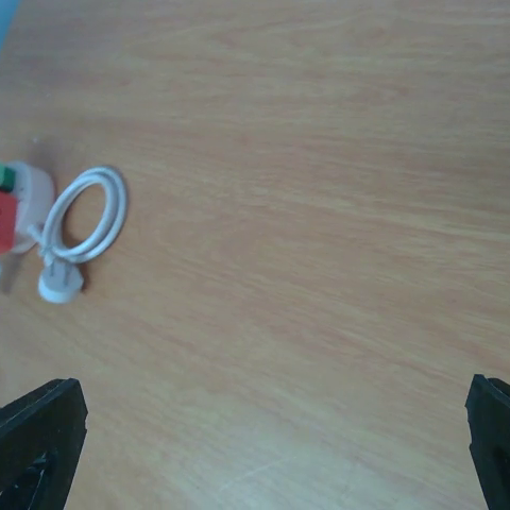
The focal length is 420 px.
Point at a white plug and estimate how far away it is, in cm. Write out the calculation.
Location: (61, 281)
Edges: (50, 301), (69, 263)
Apparent size = √((69 - 50)² + (301 - 263)²) = 42 px
Actual size ≈ 3.8 cm
Distance = focal length × actual size / apparent size = 420 × 3.8 / 42 = 38.0 cm
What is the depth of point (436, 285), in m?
0.243
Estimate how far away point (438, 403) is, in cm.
22.8
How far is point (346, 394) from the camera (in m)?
0.254
